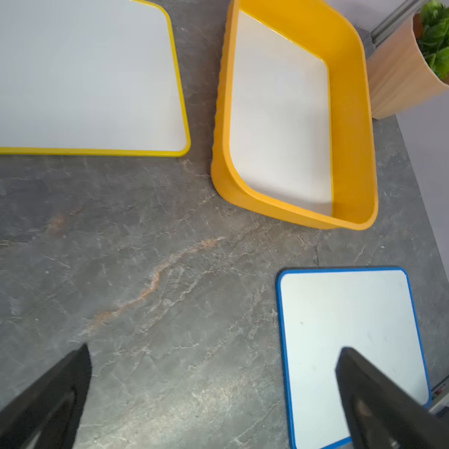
To line up with the whiteboard at (341, 307), the gripper must shift right.
Ignoring sideways offset, the whiteboard at (341, 307) is ahead of the fingertips along the gripper's axis by 220 mm.
